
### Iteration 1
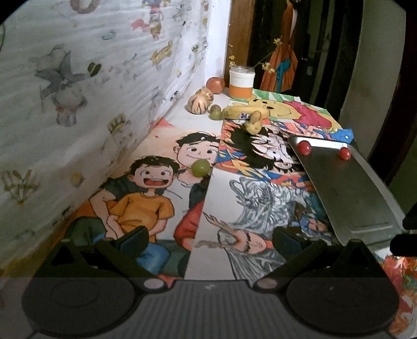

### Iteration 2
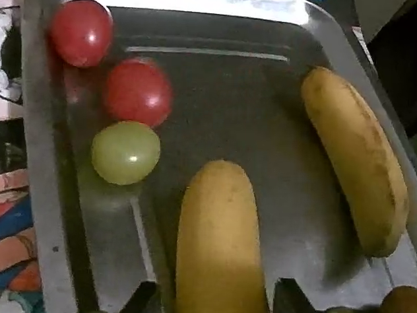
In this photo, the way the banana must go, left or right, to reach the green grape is left.
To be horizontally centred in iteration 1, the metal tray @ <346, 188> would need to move left.
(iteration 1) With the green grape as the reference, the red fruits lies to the right in the picture.
